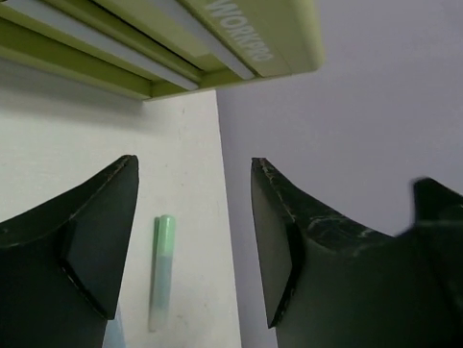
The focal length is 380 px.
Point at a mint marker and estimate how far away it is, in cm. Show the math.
Location: (160, 277)
Edge pixels: (158, 329), (165, 215)
Apparent size = sqrt((165 - 158)**2 + (329 - 215)**2) = 114 px
True size ~ 11.8 cm
Depth = focal length * true size / apparent size = 380 * 11.8 / 114 = 39.3 cm
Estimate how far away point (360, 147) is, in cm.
67.4
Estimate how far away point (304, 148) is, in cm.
70.7
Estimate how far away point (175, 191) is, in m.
0.49
